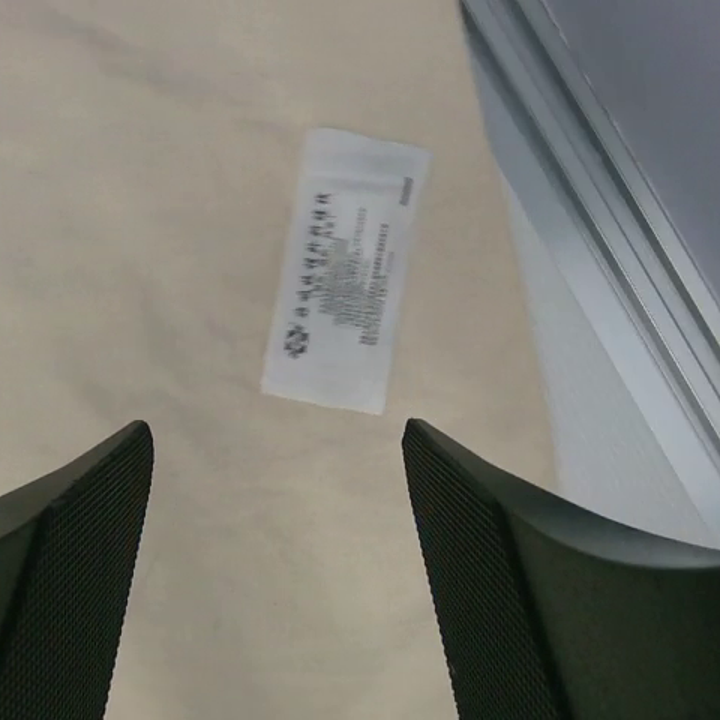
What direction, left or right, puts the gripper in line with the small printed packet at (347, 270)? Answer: Confirmed: right.
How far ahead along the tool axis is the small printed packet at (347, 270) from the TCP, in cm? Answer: 13.3 cm ahead.
